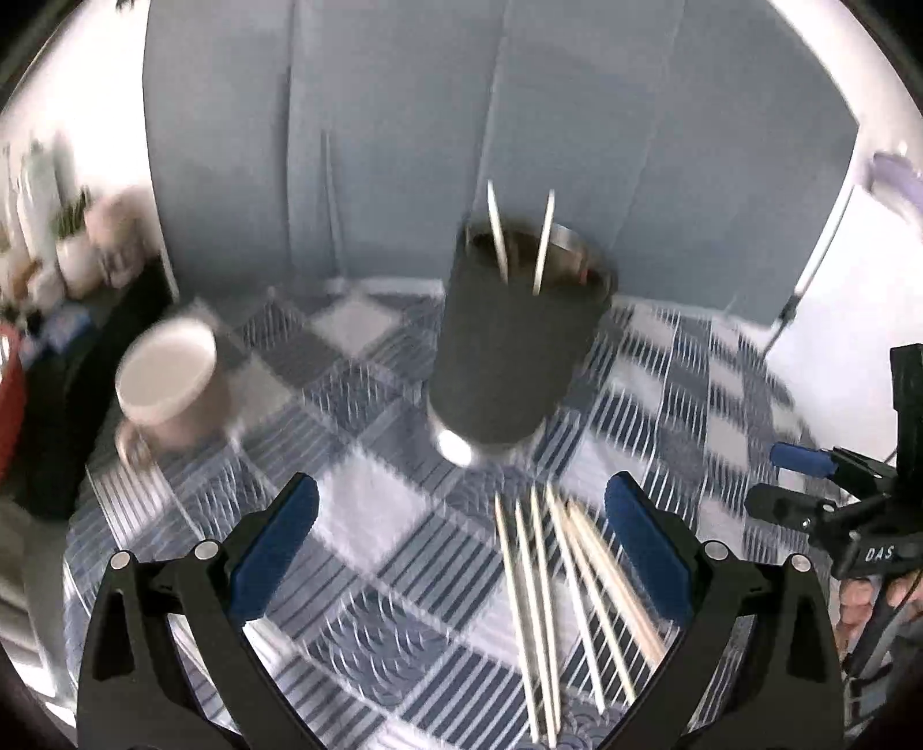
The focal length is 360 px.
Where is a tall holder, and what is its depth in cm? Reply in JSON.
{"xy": [511, 350], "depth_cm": 21.0}
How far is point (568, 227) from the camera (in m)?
0.402
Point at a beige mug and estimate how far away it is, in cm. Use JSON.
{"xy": [171, 386], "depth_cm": 22.8}
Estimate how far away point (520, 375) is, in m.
0.224
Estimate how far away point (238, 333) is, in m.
0.334
